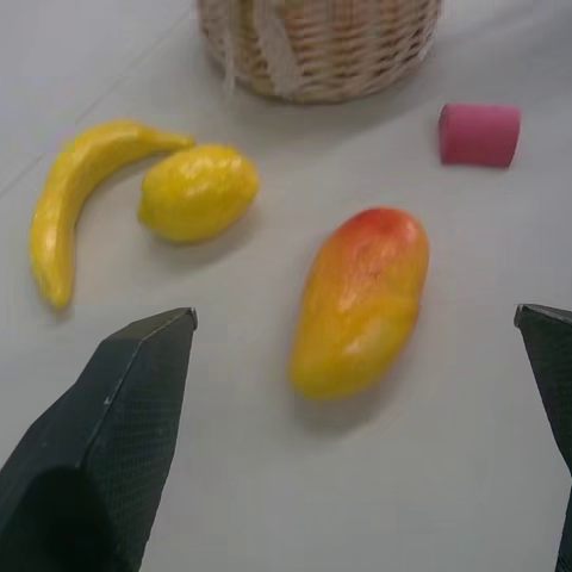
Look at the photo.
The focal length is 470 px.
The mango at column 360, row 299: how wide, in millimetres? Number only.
57
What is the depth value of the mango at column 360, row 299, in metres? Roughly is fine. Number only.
0.21
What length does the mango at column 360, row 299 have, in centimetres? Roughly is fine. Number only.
10
